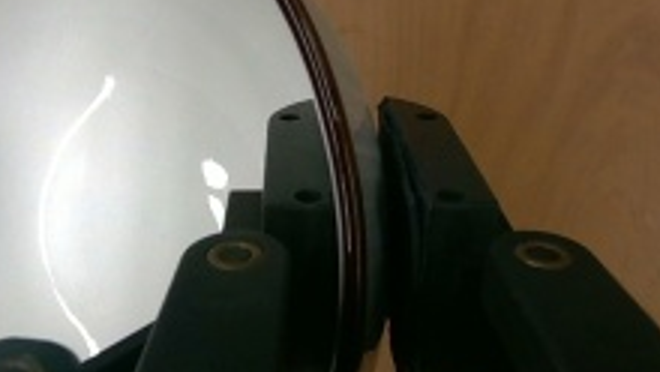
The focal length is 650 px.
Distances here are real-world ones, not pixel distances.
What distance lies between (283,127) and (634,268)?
0.168 meters

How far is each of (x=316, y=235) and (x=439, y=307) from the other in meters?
0.018

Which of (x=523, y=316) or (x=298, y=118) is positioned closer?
(x=523, y=316)

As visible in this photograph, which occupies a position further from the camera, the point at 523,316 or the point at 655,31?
the point at 655,31

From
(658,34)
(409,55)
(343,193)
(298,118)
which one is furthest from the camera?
(409,55)

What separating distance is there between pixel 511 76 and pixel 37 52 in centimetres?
15.9

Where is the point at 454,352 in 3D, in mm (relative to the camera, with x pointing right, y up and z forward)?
(16, -21, 84)

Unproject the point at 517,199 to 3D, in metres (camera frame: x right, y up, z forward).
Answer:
(0.067, -0.005, 0.235)

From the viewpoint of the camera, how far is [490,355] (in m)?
0.079

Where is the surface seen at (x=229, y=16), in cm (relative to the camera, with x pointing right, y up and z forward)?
(-1.9, 3.2, 12.1)

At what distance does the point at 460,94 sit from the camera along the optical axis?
0.789ft

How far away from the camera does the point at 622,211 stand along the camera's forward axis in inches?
8.86

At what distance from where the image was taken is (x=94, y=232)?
0.162 metres

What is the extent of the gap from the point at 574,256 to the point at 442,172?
22mm

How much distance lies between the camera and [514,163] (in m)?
0.235

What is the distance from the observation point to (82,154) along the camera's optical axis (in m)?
0.155

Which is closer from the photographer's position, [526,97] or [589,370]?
[589,370]

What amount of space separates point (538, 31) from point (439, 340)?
17.6cm

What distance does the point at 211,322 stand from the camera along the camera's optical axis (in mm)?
66

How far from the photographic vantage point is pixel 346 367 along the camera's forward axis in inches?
3.34

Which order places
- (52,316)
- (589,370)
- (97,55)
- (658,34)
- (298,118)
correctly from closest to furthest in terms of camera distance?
(589,370), (298,118), (97,55), (52,316), (658,34)

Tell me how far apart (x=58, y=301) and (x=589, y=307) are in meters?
0.138

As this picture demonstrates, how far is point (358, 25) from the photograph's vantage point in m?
0.252
